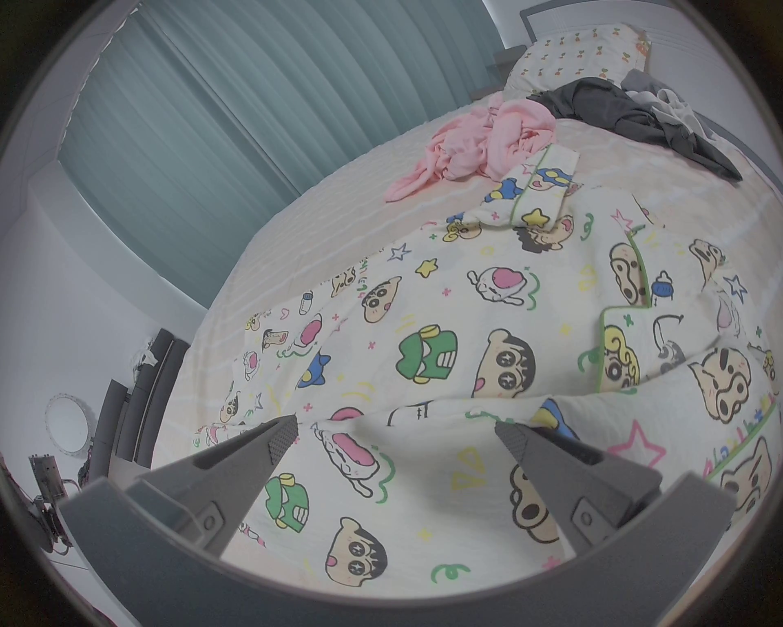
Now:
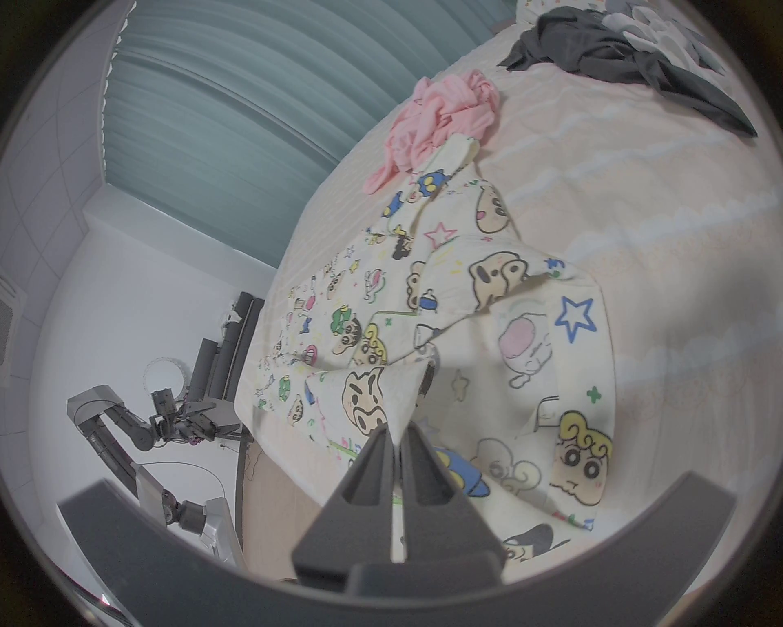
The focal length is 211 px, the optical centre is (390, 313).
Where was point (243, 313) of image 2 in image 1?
[160, 355]
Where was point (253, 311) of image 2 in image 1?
[173, 354]
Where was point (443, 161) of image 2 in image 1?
[555, 162]
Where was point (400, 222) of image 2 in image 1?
[537, 205]
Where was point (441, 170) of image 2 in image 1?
[558, 169]
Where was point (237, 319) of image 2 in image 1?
[153, 361]
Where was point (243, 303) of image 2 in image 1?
[161, 342]
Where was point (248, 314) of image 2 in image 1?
[165, 357]
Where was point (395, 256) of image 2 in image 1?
[530, 249]
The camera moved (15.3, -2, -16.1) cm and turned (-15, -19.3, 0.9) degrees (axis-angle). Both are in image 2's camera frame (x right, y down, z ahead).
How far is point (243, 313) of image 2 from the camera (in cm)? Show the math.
Same point in image 1: (160, 355)
Lens distortion: too large to triangulate
Depth ≈ 207.5 cm
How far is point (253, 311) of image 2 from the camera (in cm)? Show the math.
Same point in image 1: (173, 354)
Lens distortion: too large to triangulate
Depth ≈ 214.8 cm
